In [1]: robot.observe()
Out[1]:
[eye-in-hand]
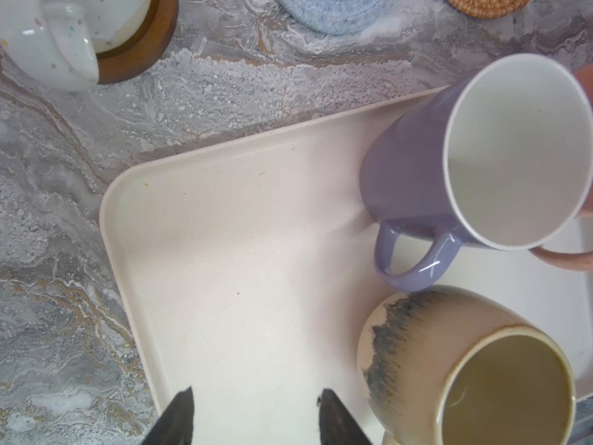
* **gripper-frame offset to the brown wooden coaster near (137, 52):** Left: 73 millimetres, then up: 110 millimetres, then forward: 150 millimetres
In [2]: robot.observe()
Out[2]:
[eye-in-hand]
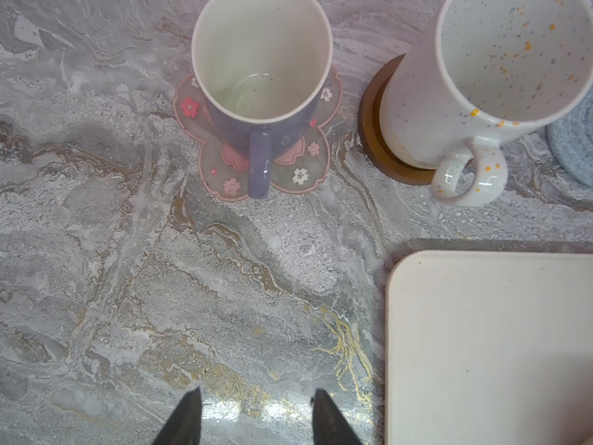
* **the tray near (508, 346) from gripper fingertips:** 267 millimetres
